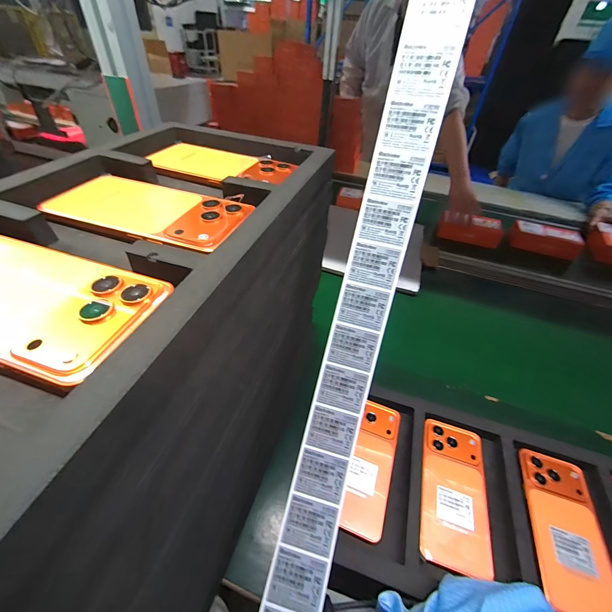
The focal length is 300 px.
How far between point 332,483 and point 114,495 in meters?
0.177

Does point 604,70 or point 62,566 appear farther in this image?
point 604,70

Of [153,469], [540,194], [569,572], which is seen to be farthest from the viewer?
[540,194]

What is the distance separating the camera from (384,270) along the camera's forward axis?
0.840 ft

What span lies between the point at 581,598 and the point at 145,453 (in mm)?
460

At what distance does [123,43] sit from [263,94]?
1123mm

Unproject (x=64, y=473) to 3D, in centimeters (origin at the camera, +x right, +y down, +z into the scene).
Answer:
(-7.9, 5.5, 9.7)

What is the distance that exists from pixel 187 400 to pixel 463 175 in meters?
1.119

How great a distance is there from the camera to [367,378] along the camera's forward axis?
26.1 centimetres

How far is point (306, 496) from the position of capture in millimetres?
248

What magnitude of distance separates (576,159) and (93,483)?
1.828m

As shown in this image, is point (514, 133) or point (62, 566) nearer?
point (62, 566)

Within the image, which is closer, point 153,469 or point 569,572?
point 153,469

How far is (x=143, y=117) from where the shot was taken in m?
0.417

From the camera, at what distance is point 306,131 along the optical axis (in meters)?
1.517

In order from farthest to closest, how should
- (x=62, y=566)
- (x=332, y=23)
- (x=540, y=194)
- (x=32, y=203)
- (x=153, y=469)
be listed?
(x=540, y=194), (x=332, y=23), (x=32, y=203), (x=153, y=469), (x=62, y=566)

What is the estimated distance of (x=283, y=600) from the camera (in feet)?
0.734

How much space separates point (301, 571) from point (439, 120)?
36.2cm

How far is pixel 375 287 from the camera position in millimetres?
258

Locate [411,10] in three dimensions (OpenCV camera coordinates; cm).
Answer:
(7.7, -21.5, 21.7)

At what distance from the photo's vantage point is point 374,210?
0.252 metres

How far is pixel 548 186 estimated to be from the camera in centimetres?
138.7

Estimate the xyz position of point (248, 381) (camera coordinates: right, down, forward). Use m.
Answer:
(-0.048, 0.063, 0.249)
